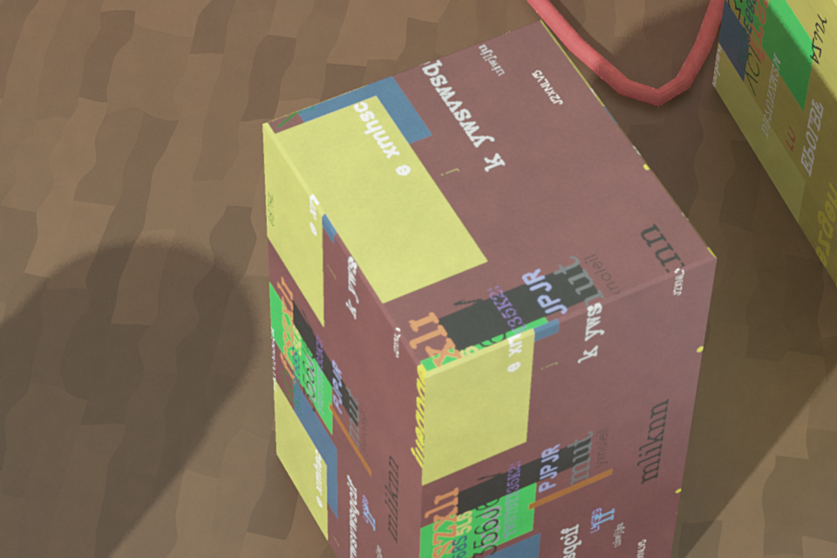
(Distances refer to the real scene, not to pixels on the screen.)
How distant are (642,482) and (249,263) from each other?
151 millimetres

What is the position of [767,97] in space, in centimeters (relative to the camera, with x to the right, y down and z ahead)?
(9.5, -4.9, 77.9)

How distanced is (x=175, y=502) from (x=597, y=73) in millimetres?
183

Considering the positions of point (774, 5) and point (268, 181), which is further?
point (774, 5)

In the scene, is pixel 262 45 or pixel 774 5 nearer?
pixel 774 5

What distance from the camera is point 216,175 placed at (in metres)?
0.793

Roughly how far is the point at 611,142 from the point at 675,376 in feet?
0.179

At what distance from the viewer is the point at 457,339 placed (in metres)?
0.597

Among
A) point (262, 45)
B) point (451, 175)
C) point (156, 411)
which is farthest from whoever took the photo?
point (262, 45)

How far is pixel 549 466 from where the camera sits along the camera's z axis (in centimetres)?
64.4

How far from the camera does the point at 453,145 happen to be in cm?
63.0

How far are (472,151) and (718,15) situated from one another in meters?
0.217

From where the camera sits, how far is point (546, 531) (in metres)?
0.666

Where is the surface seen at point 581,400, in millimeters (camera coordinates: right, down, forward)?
(36, 27, 629)

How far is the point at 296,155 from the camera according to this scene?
62.8cm

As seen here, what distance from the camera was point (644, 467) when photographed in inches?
26.22

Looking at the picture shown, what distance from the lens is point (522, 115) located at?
636 millimetres

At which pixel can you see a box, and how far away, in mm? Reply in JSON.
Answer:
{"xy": [481, 314], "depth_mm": 602}
